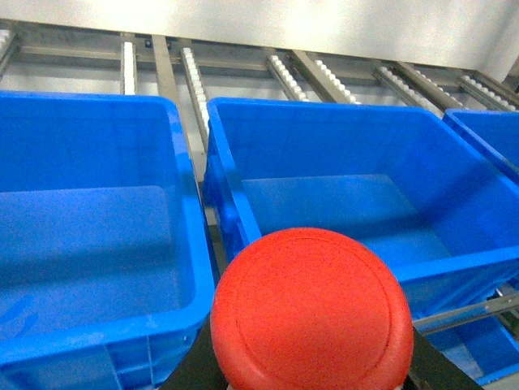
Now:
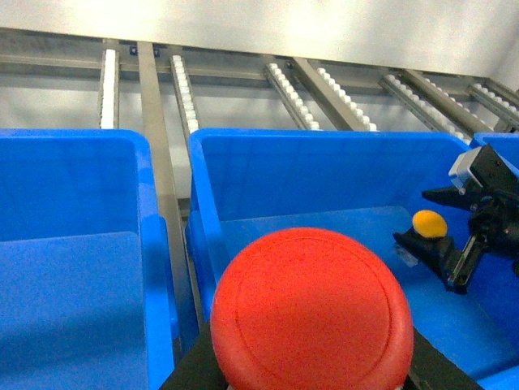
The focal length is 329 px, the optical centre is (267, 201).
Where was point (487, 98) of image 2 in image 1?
[475, 89]
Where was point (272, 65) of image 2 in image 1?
[273, 57]
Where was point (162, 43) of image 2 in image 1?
[173, 36]
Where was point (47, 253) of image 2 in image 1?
[91, 199]
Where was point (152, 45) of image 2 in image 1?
[165, 38]
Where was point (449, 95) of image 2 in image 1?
[438, 85]
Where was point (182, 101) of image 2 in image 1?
[193, 86]
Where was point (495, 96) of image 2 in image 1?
[482, 87]
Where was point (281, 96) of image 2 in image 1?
[282, 84]
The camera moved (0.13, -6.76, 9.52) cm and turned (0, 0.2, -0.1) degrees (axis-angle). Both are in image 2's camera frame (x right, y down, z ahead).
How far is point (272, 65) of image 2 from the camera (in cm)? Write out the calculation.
In image 1: (273, 57)
Lens distortion: small
With the camera's turn undone = (273, 57) rotated by (0, -0.2, 0.1) degrees = (272, 57)
Disparity in y = 57 − 65 = -8 px, too small to triangulate
Depth by eye ≈ 100.5 cm
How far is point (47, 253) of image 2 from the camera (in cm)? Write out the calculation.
In image 1: (91, 199)
Lens distortion: small
With the camera's turn undone = (91, 199) rotated by (0, -0.2, 0.1) degrees = (90, 199)
Disparity in y = 199 − 253 = -54 px
Pixels from centre = 199 − 201 = -2 px
Depth = (focal length × move down − pixels from centre × move ahead) ÷ disparity = (329 × (-6.76) − (-2) × 9.52) ÷ (-54) = (-2224.04 − (-19.04)) ÷ (-54) = -2205 ÷ (-54) = 40.8 cm
